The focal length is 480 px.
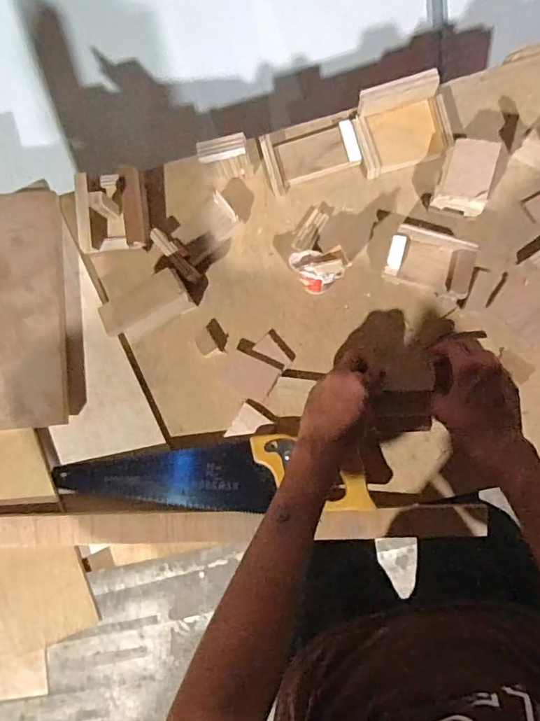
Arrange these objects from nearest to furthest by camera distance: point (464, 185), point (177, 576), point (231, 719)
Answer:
point (231, 719) → point (464, 185) → point (177, 576)

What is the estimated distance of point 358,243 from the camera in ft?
2.081

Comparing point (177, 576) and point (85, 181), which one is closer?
point (85, 181)

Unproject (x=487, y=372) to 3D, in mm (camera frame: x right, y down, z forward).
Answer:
(226, 12, 497)

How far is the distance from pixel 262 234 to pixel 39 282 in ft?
0.996

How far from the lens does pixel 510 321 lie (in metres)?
0.600

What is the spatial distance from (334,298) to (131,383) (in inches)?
11.70

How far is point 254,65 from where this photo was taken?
1.057 m

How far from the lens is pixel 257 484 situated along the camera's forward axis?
1.979 feet

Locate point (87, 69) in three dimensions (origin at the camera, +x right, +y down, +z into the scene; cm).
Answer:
(-38.2, -60.9, 100.2)

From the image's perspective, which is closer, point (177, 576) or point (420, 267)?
point (420, 267)

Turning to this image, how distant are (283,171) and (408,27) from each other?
681mm

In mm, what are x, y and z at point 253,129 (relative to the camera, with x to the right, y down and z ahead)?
(-40, -556, 1151)

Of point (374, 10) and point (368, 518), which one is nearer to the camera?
point (368, 518)

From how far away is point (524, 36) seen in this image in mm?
1046

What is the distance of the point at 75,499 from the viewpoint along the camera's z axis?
2.039ft

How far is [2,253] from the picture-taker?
630mm

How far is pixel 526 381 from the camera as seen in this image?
0.598 metres

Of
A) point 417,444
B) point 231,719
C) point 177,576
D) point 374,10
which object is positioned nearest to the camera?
point 231,719

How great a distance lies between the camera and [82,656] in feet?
4.624

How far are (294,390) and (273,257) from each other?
0.596ft

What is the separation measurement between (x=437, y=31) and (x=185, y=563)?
1478 millimetres

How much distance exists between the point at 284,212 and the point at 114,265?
9.87 inches
